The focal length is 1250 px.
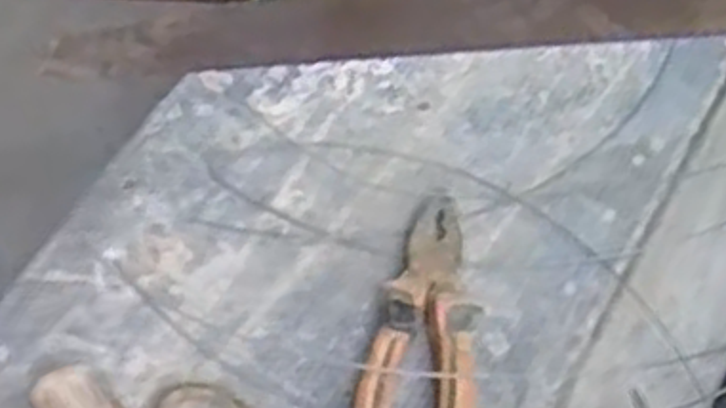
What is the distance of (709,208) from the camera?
28.31 inches

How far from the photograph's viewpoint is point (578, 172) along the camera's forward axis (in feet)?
2.39

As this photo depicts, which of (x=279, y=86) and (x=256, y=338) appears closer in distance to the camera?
(x=256, y=338)

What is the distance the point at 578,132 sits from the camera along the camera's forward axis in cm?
74.4

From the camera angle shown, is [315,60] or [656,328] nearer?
[656,328]

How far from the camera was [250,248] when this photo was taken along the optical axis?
709mm

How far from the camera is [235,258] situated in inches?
27.83

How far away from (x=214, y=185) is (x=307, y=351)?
0.12 meters

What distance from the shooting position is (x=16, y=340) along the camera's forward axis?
68.6 centimetres

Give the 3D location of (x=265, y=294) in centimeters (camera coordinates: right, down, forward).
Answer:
(-5.4, 5.0, 69.3)

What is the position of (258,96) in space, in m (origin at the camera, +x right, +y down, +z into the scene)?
(-0.064, -0.065, 0.767)

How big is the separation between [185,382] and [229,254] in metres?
0.08

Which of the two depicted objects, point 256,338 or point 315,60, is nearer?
point 256,338

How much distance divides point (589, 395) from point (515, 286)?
0.07 m

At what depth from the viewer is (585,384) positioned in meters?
0.66

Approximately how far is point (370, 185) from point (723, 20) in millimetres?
254

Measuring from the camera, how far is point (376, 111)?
75.9 centimetres

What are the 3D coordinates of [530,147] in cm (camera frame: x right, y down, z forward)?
(9.9, -3.3, 74.1)

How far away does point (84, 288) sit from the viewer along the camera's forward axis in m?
0.70

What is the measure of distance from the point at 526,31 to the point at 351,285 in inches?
8.26

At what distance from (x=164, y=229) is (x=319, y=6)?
187 mm
